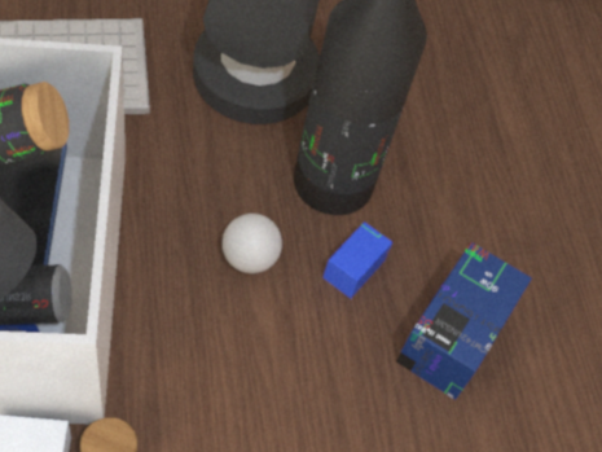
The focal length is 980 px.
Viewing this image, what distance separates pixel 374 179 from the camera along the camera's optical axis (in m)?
1.007

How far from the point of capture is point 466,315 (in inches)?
35.93

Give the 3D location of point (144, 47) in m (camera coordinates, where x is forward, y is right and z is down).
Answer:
(1.106, -0.177, -0.202)

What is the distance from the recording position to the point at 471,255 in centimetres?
94.9

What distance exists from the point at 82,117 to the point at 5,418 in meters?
0.310

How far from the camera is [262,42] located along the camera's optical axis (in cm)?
98.7

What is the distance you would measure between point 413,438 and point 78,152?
1.466ft

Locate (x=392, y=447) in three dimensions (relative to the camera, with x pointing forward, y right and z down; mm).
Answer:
(906, 85, 204)

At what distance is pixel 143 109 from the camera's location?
41.84 inches

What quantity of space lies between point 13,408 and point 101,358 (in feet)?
0.334

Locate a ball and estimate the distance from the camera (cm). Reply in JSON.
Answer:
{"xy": [251, 242], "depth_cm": 93.9}

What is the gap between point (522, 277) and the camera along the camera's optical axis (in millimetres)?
943

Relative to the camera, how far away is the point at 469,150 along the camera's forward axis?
43.51 inches

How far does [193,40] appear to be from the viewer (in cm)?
113.7

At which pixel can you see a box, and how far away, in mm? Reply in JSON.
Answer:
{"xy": [462, 320], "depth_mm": 909}
